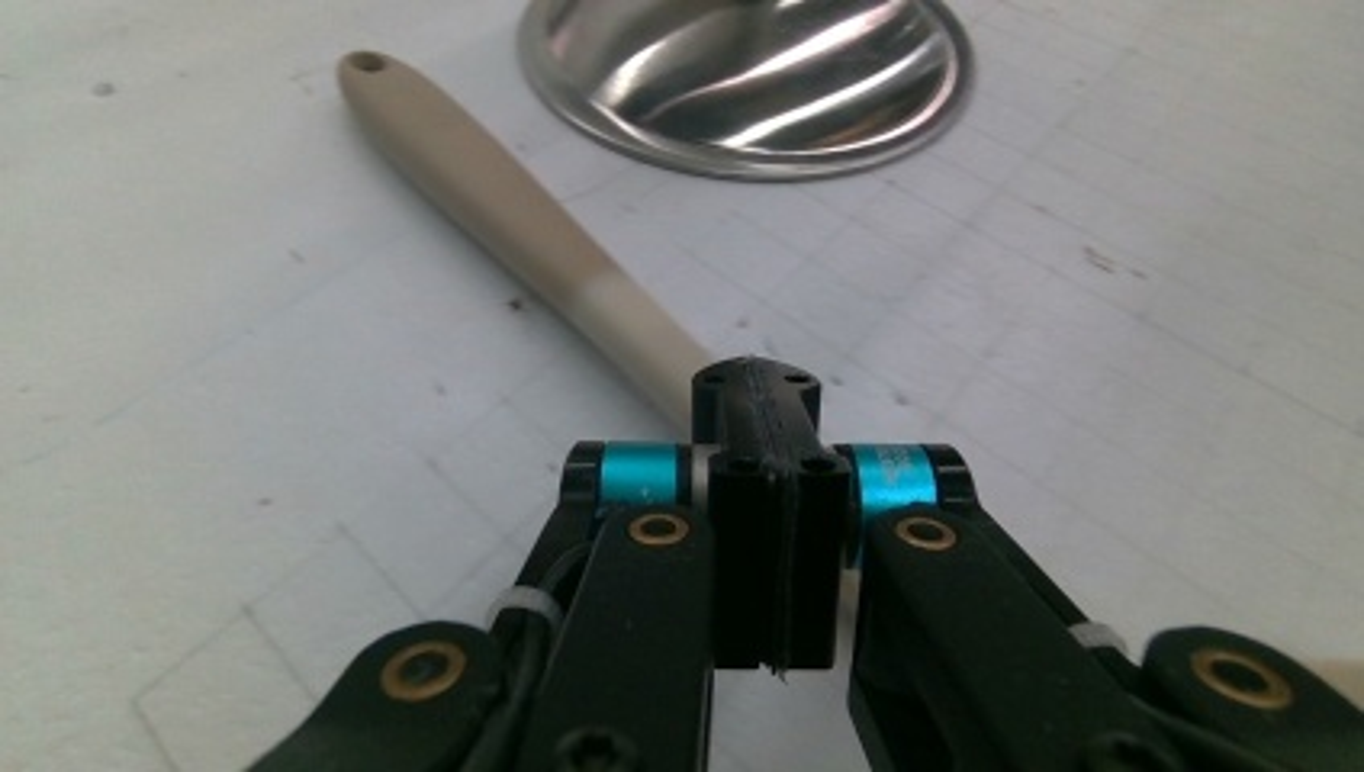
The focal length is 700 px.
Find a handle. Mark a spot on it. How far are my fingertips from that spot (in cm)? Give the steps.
Where the fingertips would meet: pixel (742, 431), depth ≈ 11.4 cm
Handle: pixel (532, 242), depth ≈ 16.2 cm
Forward = object depth − fingertip depth = 16.2 − 11.4 = 4.8 cm
Right of the fingertips ≈ -4.4 cm
Down from the fingertips ≈ -4.0 cm
Straight-line distance = √(forward² + right² + down²) = √(4.8² + (-4.4)² + (-4.0)²) = 7.6 cm
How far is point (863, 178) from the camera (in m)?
0.193
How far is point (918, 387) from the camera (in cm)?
15.4
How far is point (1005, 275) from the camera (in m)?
0.174
